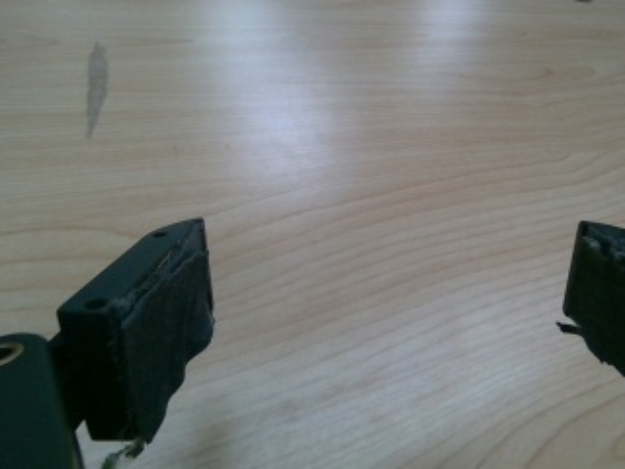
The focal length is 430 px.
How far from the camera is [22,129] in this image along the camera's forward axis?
0.194 meters

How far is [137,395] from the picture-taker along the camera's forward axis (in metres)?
0.068

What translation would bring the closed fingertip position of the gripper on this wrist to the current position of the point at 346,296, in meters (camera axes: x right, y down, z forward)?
(-0.006, 0.020, 0.040)

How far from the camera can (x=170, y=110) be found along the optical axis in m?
0.215

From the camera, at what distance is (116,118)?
0.675 ft

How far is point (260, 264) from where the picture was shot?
0.156m

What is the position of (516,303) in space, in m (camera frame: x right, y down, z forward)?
(0.078, 0.026, 0.155)

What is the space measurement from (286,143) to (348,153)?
31 mm

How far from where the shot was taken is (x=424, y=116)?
238mm

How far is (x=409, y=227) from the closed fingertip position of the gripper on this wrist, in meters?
0.070

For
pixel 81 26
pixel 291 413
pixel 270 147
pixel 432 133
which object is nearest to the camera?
pixel 291 413

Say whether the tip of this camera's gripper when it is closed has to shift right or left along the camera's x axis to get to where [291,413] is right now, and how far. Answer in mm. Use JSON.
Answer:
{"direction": "left", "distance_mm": 24}

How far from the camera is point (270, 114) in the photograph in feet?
0.730

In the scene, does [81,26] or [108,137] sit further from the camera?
[81,26]

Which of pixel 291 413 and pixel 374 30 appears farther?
pixel 374 30

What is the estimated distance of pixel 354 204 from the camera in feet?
0.601

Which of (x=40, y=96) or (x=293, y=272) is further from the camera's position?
(x=40, y=96)

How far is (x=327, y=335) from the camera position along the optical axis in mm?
140

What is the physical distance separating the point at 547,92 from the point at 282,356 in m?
0.261

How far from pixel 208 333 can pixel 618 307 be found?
0.270 feet

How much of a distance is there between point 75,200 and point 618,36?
0.464 m

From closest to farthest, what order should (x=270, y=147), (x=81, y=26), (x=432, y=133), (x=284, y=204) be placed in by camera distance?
(x=284, y=204)
(x=270, y=147)
(x=432, y=133)
(x=81, y=26)

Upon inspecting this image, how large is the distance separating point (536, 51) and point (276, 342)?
0.321 m

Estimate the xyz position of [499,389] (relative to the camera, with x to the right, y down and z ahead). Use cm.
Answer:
(6.0, 5.0, 13.2)

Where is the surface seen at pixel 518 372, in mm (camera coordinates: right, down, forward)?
(69, 46, 136)

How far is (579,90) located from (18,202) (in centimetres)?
33.4

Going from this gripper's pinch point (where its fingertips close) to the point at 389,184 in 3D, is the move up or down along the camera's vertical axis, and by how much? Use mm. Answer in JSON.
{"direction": "up", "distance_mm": 25}
